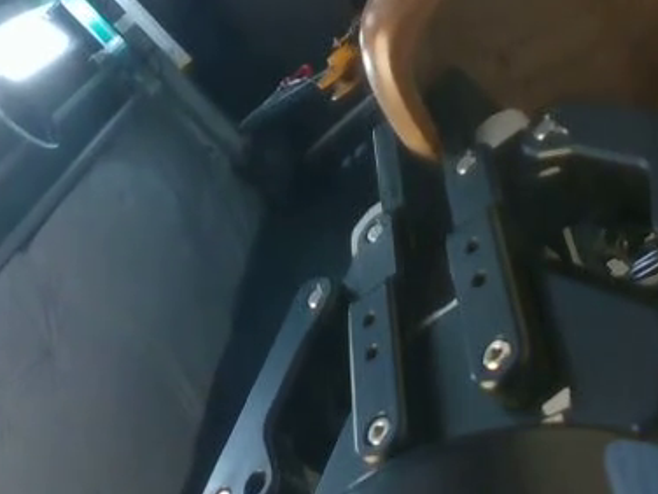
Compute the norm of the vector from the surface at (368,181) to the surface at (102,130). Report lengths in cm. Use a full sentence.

The actual distance between the surface at (368,181) and the surface at (102,130) is close to 103.9 centimetres.

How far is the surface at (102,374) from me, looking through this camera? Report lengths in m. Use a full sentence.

The camera sees the surface at (102,374) at a depth of 3.055 metres.

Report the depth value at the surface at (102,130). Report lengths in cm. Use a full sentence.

From the lens, the surface at (102,130) is about 407.5 centimetres away.

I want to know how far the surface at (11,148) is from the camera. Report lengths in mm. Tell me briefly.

The surface at (11,148) is at a depth of 3468 millimetres.

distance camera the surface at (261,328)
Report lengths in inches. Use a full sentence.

Along the camera's viewing axis, the surface at (261,328) is 146.0 inches out.

